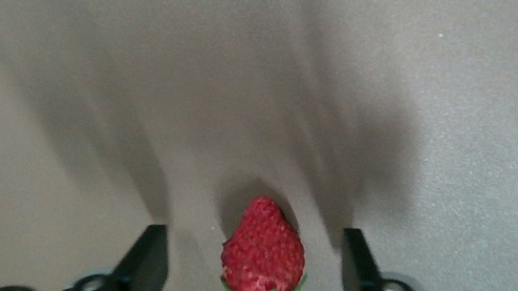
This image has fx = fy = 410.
The red strawberry closer than 54 mm to the fingertips? True or false?
Answer: True.
